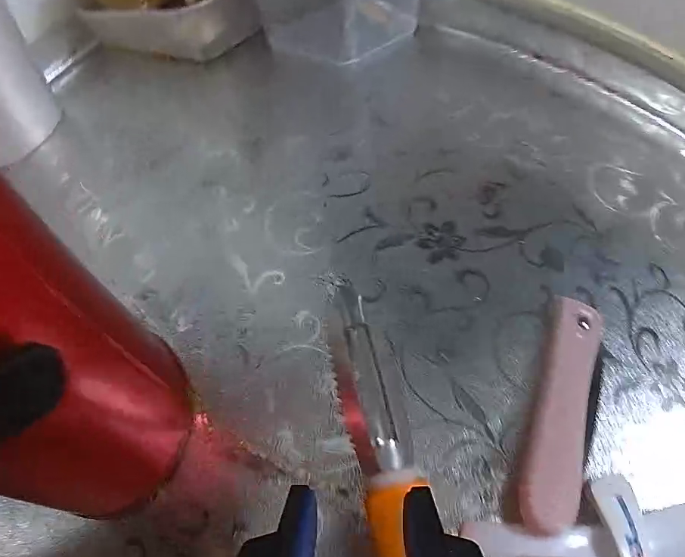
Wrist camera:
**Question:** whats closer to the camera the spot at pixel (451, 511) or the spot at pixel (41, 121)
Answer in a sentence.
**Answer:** In the depth comparison of the spot at pixel (451, 511) and the spot at pixel (41, 121), the closer one is the spot at pixel (451, 511).

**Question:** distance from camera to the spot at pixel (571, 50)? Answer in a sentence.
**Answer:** In camera coordinates, the spot at pixel (571, 50) has a depth of 266 mm.

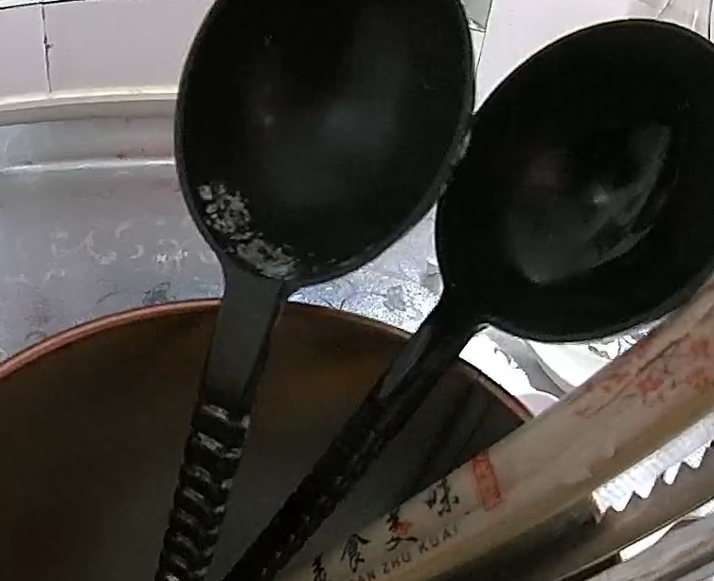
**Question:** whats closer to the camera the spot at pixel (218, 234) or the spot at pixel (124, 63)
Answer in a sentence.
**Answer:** In the depth comparison of the spot at pixel (218, 234) and the spot at pixel (124, 63), the closer one is the spot at pixel (218, 234).

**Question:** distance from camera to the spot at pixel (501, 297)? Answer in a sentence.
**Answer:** In camera coordinates, the spot at pixel (501, 297) has a depth of 77 mm.

